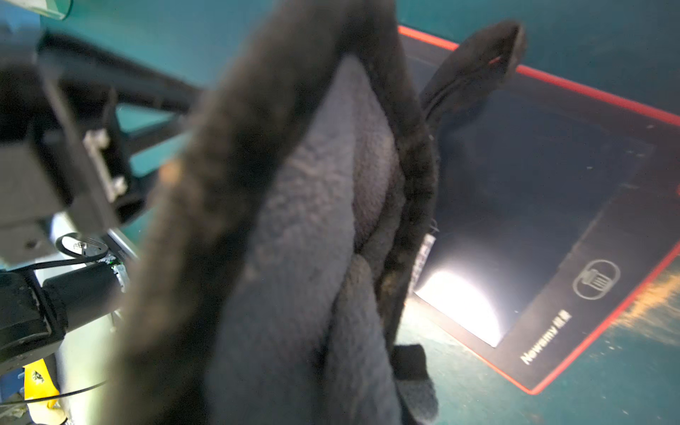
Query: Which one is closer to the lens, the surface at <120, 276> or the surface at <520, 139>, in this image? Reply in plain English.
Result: Between the surface at <120, 276> and the surface at <520, 139>, the one more in the foreground is the surface at <520, 139>.
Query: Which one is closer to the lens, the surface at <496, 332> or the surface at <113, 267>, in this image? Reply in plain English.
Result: Between the surface at <496, 332> and the surface at <113, 267>, the one more in the foreground is the surface at <496, 332>.
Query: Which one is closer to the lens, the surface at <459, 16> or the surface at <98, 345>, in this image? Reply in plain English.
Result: Between the surface at <459, 16> and the surface at <98, 345>, the one more in the foreground is the surface at <459, 16>.
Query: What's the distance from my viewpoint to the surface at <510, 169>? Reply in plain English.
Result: Looking through the camera, the surface at <510, 169> is about 129 mm away.
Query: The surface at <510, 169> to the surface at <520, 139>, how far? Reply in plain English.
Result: In the real scene, the surface at <510, 169> and the surface at <520, 139> are separated by 15 mm, point to point.
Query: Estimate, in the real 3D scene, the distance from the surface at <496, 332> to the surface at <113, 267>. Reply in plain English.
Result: The distance of the surface at <496, 332> from the surface at <113, 267> is about 422 mm.
